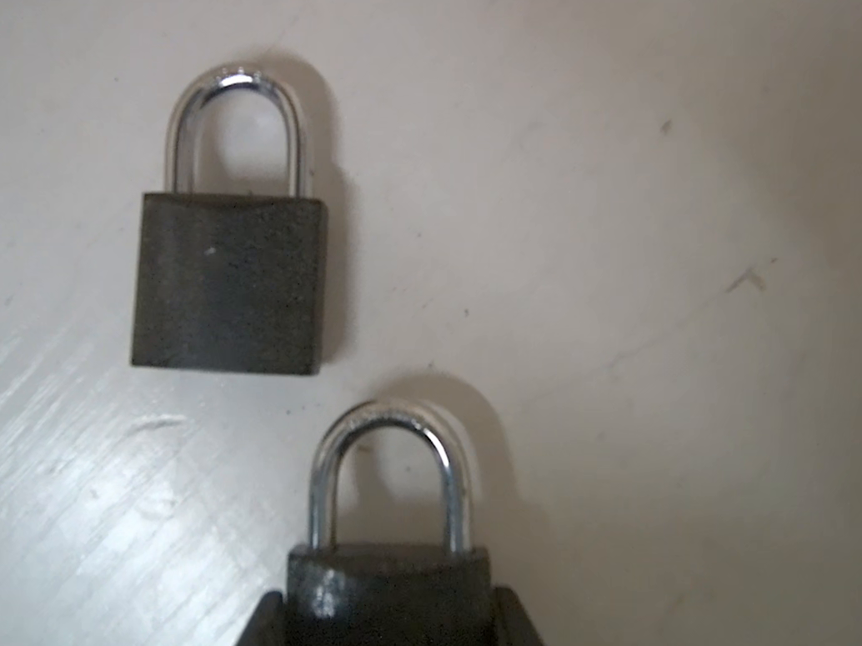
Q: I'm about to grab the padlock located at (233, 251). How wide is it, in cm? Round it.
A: 3cm.
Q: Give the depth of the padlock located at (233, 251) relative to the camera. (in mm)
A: 93mm.
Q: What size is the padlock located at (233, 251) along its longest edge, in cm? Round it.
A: 5cm.
